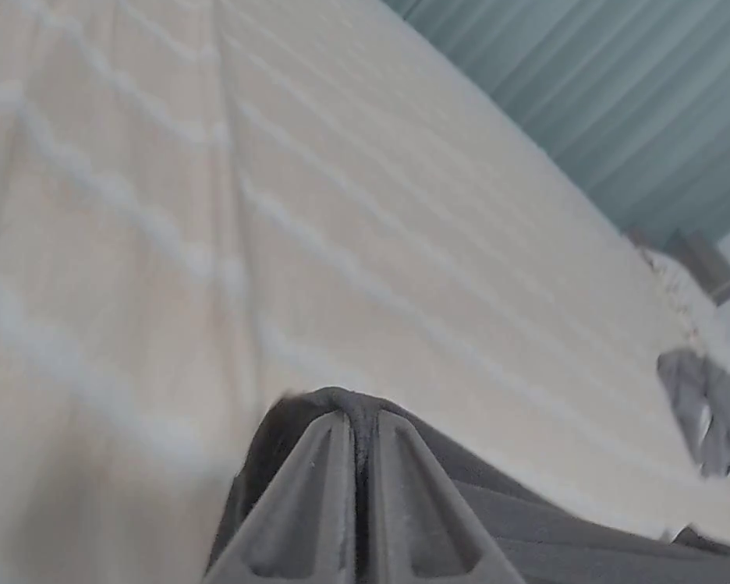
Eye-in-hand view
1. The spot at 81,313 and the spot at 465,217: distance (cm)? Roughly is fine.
Roughly 37 cm.
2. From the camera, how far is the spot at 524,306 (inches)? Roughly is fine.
Roughly 16 in.
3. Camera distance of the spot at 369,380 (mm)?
The camera is 221 mm from the spot at 369,380.
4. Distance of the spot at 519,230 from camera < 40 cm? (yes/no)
no
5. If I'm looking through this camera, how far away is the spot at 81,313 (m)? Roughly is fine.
0.14 m or so.
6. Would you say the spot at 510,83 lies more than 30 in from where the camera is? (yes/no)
yes
